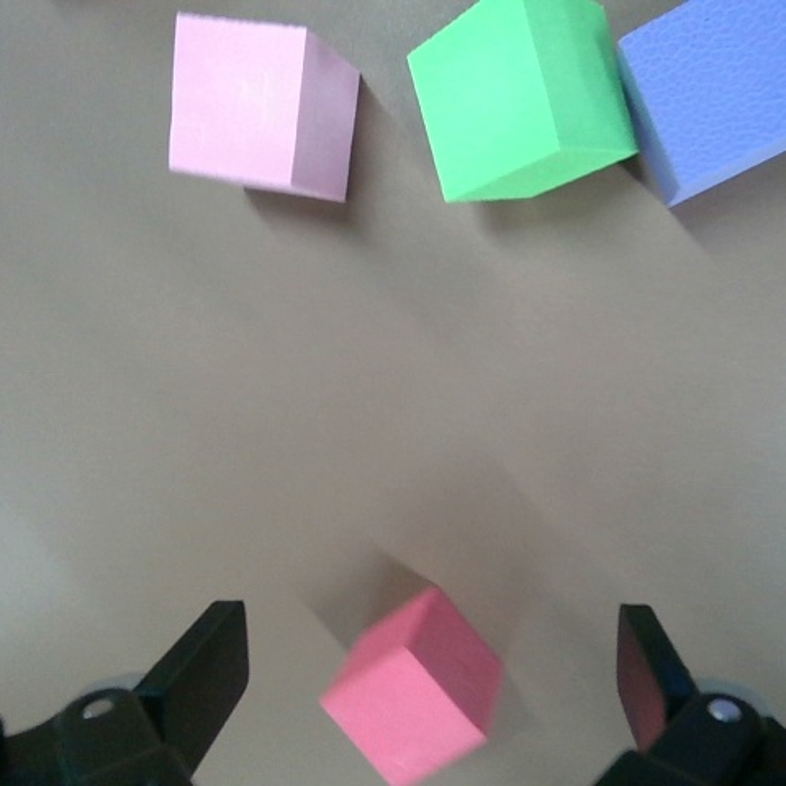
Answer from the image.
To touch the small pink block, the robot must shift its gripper 0.018 metres left, 0.085 metres down and 0.128 metres forward.
